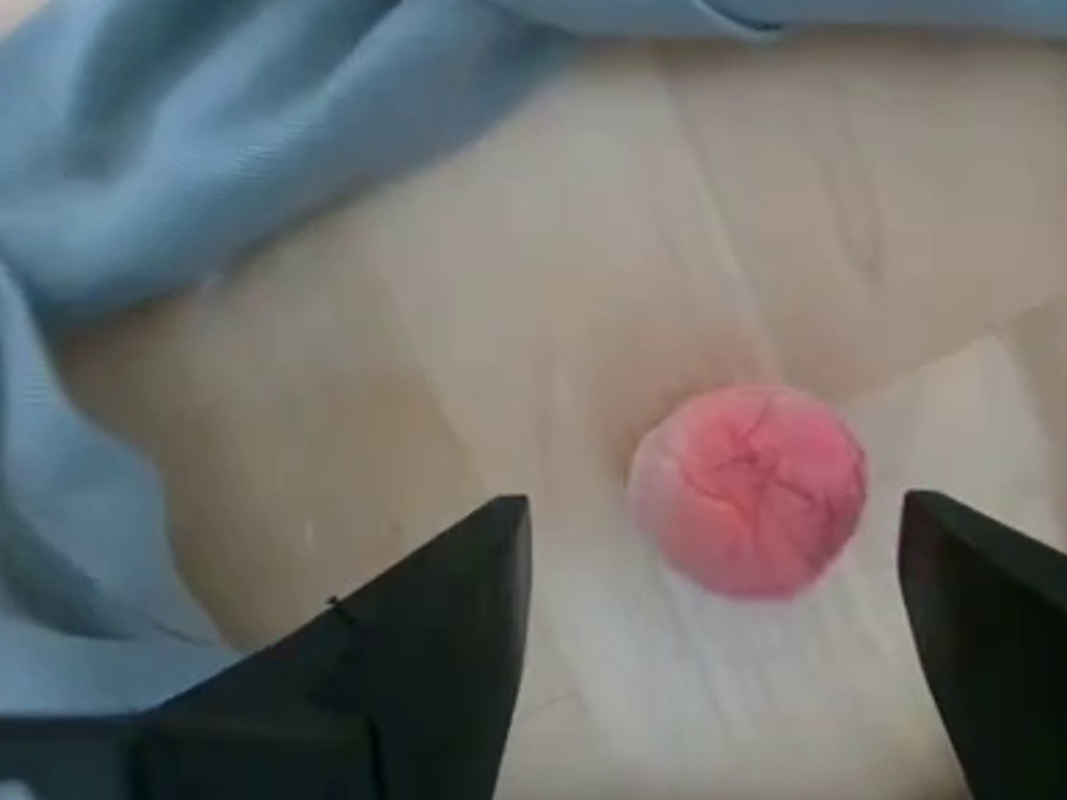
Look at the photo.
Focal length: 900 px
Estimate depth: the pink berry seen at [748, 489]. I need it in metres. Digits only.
0.109

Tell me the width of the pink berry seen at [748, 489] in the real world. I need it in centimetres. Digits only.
2.7

